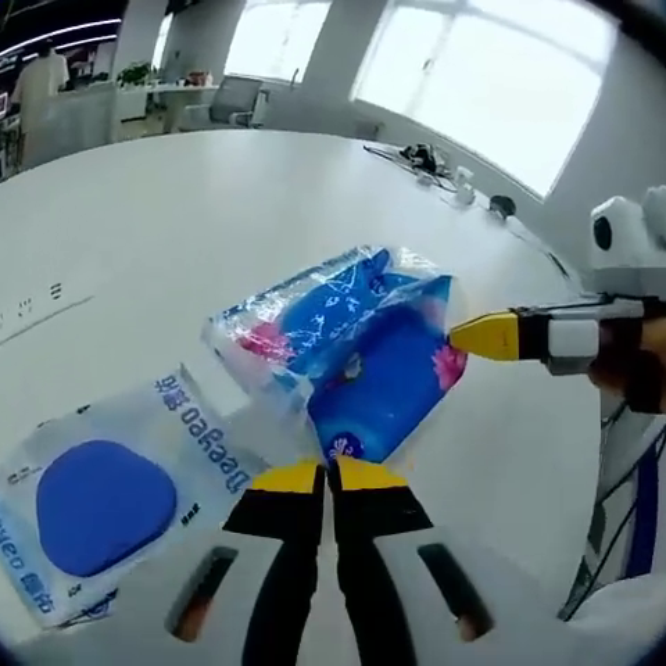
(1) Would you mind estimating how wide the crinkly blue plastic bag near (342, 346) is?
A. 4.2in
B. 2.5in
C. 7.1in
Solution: A. 4.2in
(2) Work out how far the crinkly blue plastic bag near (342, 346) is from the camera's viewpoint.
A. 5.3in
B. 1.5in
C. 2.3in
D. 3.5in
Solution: A. 5.3in
